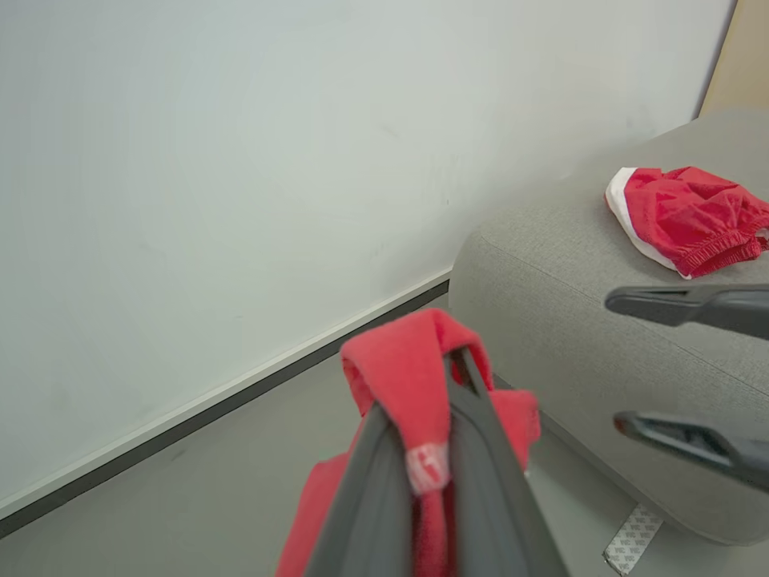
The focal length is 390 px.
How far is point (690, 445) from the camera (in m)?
0.111
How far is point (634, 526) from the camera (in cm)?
59.7
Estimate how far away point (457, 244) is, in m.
0.975
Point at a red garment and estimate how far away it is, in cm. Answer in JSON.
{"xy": [697, 223], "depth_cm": 45.7}
